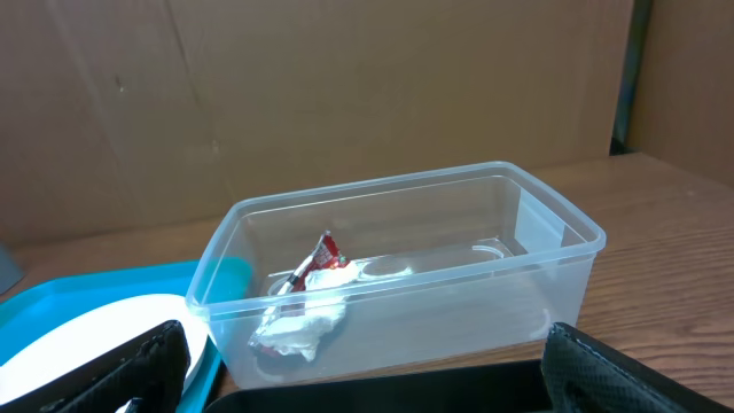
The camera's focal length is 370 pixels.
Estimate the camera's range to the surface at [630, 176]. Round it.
Roughly 56 cm from the viewpoint.
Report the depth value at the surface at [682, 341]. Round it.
Roughly 29 cm.
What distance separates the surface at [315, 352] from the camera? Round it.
Its depth is about 29 cm.
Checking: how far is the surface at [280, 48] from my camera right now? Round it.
Estimated at 53 cm.
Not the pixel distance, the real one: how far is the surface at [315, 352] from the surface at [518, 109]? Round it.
Close to 50 cm.
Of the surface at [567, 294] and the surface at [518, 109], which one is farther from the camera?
I think the surface at [518, 109].
